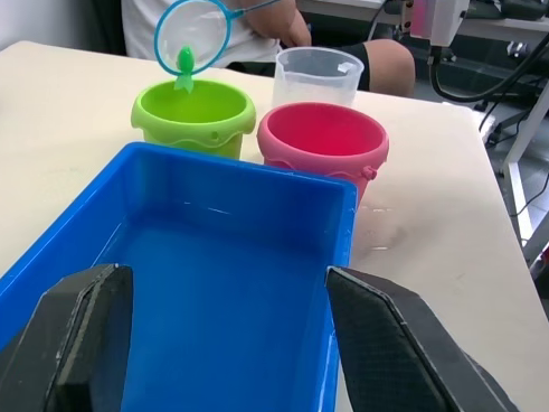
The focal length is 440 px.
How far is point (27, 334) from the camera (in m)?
0.06
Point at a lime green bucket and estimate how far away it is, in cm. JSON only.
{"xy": [218, 127], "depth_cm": 36.7}
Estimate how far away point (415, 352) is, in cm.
6.4
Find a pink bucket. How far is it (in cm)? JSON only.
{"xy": [330, 140], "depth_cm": 40.3}
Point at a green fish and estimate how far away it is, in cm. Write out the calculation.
Pixel: (186, 58)
Opposite edges: (183, 87), (186, 46)
Size in pixels = sqrt((186 - 183)^2 + (87 - 46)^2) = 41 px
Physical size ≈ 4.2 cm
Distance from the camera = focal length * physical size / size in pixels = 440 * 4.2 / 41 = 45.1 cm
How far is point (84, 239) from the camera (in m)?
0.31
